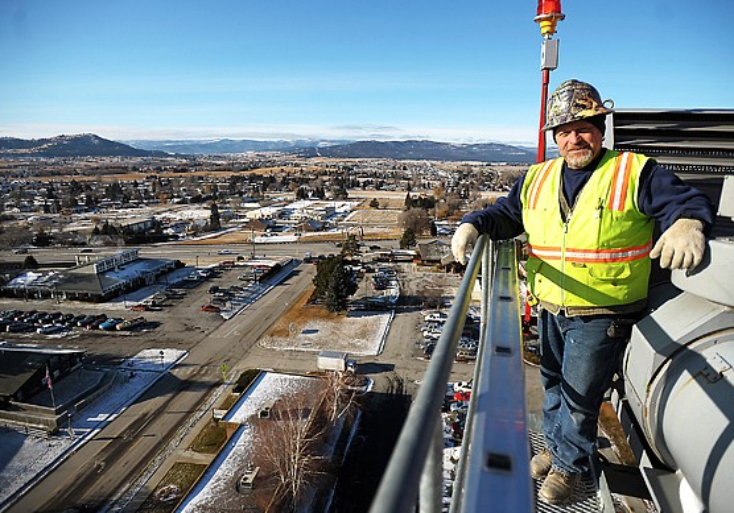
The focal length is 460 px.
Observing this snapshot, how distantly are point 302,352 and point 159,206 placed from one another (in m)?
59.3

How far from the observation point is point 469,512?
94 cm

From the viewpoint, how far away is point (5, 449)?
46.2ft

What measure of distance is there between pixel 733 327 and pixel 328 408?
13379 millimetres

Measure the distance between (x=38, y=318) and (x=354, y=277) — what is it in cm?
1831

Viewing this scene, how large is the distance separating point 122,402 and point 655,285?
1794cm

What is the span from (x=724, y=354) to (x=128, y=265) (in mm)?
35571

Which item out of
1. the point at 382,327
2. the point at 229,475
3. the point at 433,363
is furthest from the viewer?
the point at 382,327

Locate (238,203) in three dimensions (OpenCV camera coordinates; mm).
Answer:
(-20366, -8334, 71473)

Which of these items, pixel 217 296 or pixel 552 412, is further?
pixel 217 296

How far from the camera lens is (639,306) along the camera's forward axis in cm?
276

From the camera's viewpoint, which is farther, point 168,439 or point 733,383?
point 168,439

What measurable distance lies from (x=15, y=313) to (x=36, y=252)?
19.1m

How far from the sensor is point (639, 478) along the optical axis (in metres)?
3.03

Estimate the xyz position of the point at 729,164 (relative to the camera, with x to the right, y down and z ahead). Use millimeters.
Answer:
(4461, -1140, 5716)

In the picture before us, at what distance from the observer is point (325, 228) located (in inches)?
1977

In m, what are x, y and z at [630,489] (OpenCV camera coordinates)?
(1.65, 1.46, 2.92)

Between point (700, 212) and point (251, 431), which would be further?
point (251, 431)

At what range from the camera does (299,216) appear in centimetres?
5739

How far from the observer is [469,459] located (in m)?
1.12

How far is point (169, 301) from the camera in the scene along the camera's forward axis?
27317mm

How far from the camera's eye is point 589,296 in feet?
8.77

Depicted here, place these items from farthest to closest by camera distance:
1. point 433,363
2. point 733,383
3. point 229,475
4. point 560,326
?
point 229,475 > point 560,326 > point 733,383 > point 433,363
